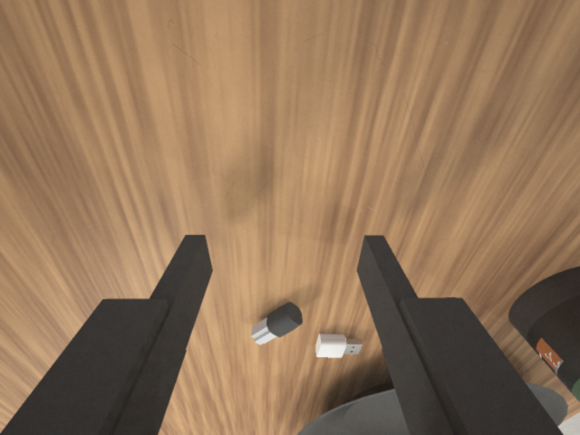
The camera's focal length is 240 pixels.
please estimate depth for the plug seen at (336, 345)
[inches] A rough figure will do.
6 in
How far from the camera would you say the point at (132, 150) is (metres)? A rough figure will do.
0.10 m
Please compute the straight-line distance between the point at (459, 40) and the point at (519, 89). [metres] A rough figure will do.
0.03 m
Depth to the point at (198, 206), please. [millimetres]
113 mm
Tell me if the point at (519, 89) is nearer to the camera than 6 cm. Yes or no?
No
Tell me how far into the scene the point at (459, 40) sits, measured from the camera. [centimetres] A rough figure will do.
8 cm
